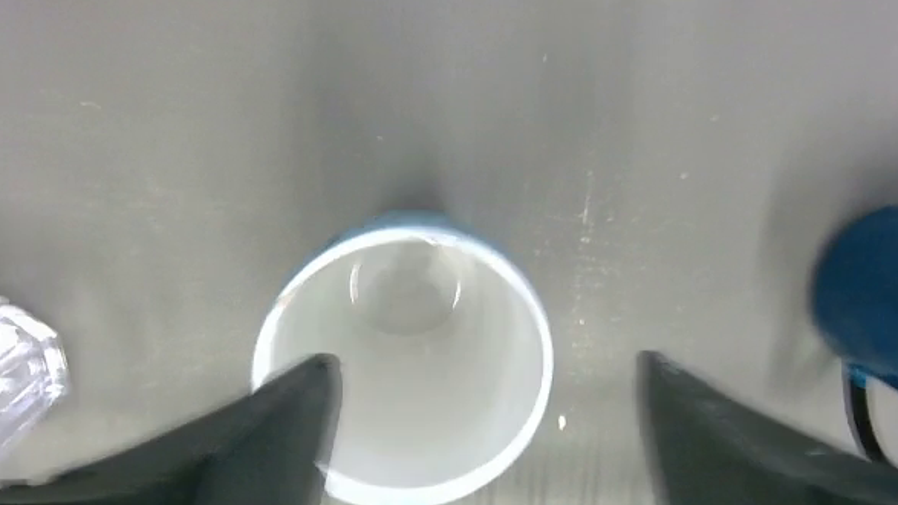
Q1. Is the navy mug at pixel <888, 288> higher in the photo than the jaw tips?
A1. yes

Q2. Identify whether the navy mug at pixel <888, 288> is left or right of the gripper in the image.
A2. right

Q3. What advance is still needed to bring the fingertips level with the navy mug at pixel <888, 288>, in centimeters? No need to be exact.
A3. ~8 centimeters

